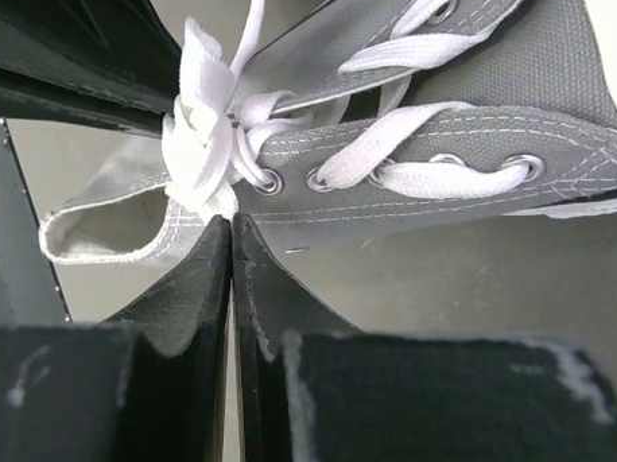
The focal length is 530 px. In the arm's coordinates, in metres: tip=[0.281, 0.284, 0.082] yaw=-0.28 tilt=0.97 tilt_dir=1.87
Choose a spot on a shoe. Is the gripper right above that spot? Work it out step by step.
Shoe: pixel (482, 77)
Spot straight below the gripper: (349, 192)
Gap right in the image ≈ 0.060 m
Gap up in the image ≈ 0.042 m
Image right, in the arm's axes = (cos(yaw), sin(yaw)) = (cos(-0.28), sin(-0.28)) = (0.961, -0.276)
Image up, in the arm's axes = (-sin(yaw), cos(yaw)) = (0.276, 0.961)
Move = gap right · image right + gap up · image up = 0.060 · (0.961, -0.276) + 0.042 · (0.276, 0.961) = (0.069, 0.024) m
New position = tip + move = (0.281, 0.284) + (0.069, 0.024) = (0.350, 0.308) m
Length of the move = √(0.069² + 0.024²) = 0.073 m
Lined up (within 0.02 m)? 0.073 ≥ 0.02, so no
